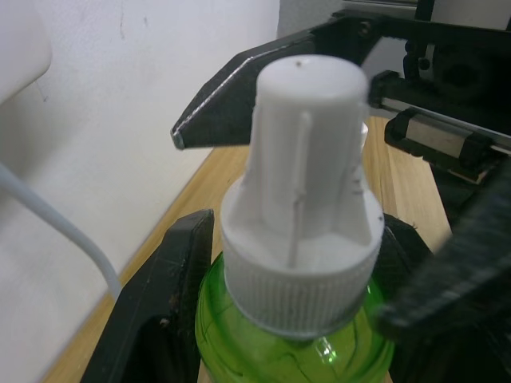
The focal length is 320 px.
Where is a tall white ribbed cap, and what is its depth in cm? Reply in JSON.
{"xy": [327, 211], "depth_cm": 5.6}
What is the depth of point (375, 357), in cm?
6.1
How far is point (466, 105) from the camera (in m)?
0.105
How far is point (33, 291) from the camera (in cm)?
20.1
